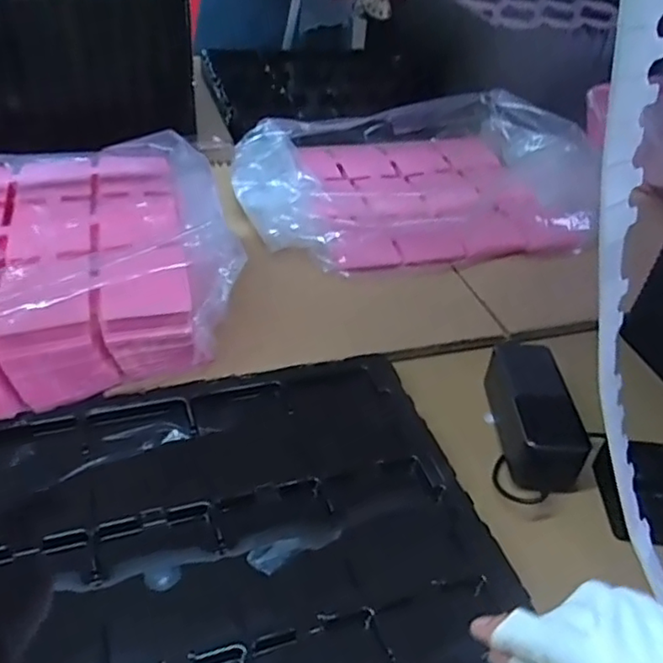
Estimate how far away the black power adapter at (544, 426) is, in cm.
55.9
